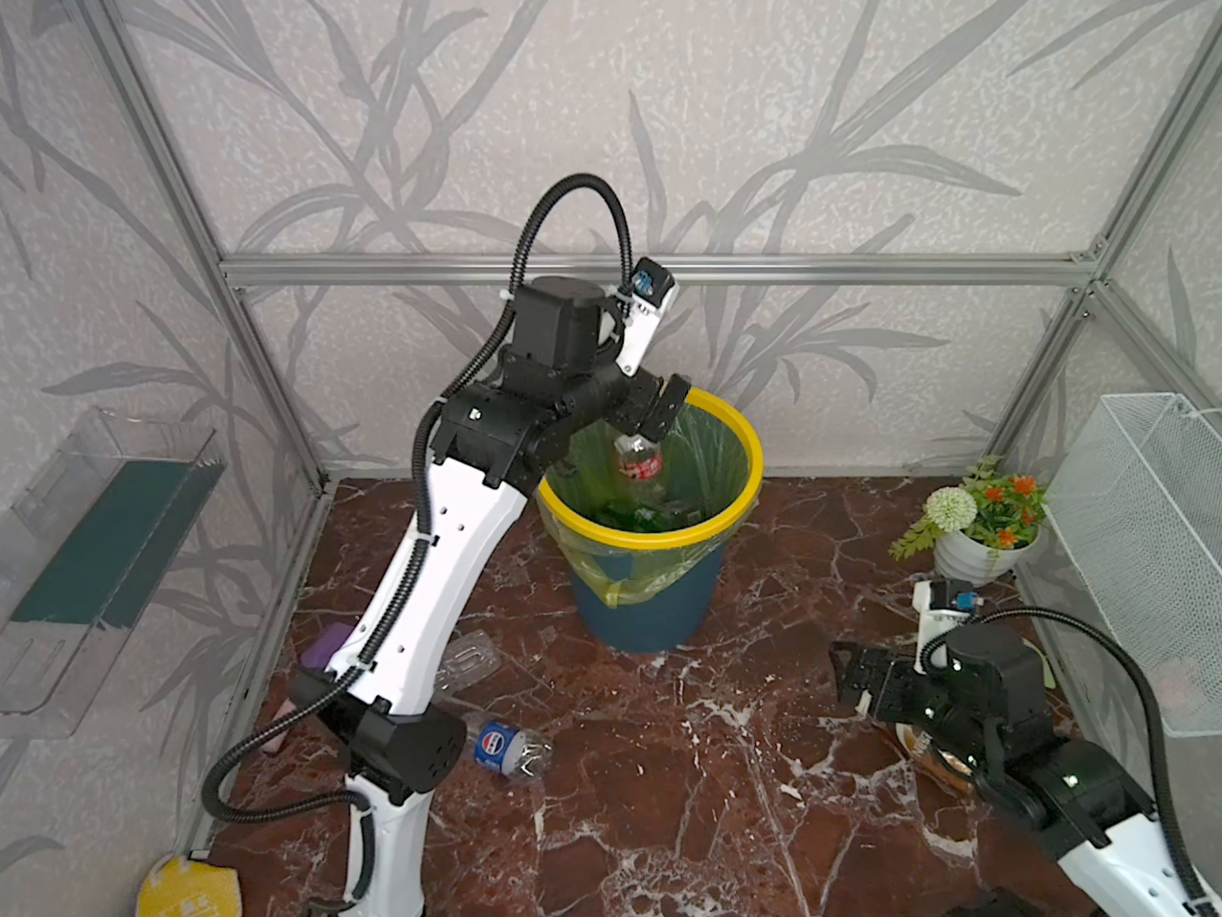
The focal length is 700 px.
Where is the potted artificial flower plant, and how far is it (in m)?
(974, 528), 0.999 m
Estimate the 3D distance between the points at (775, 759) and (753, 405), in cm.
58.0
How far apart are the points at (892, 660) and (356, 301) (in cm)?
86.7
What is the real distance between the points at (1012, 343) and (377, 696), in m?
1.055
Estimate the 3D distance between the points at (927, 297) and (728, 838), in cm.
81.3
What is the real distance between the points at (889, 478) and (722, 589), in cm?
40.6
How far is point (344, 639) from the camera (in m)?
1.024
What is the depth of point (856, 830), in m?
0.857
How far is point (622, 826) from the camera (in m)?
0.860
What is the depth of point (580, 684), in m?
0.984
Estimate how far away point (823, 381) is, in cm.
114.8
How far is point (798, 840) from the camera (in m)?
0.849
